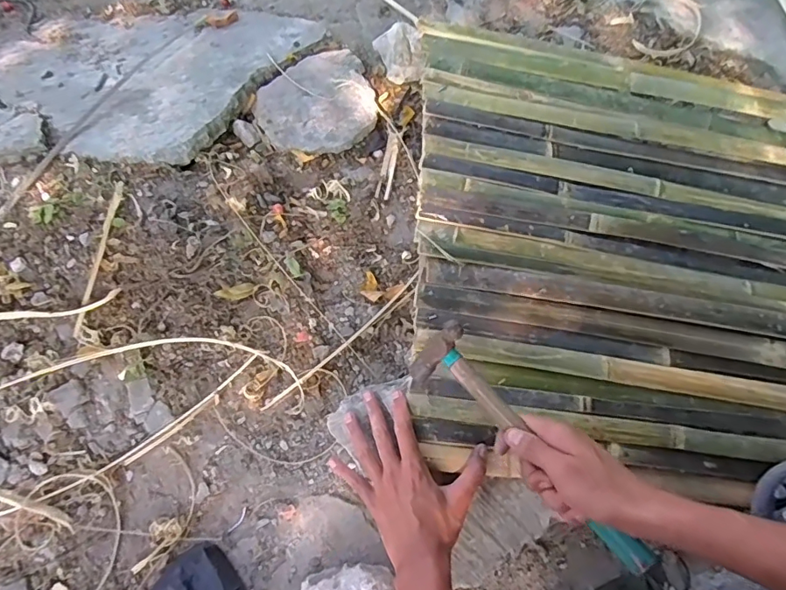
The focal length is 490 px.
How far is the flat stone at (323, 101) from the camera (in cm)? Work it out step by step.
Edge pixels: (252, 109), (378, 109)
Real span: about 21.3 cm
Span in pixels = 378 - 252 = 126 px
Distance from the camera = focal length * real span / span in pixels = 490 * 21.3 / 126 = 82.8 cm
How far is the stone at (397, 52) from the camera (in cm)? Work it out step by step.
Edge pixels: (397, 21), (397, 84)
Real span: about 11.0 cm
Span in pixels = 84 - 21 = 63 px
Distance from the camera = focal length * real span / span in pixels = 490 * 11.0 / 63 = 85.6 cm
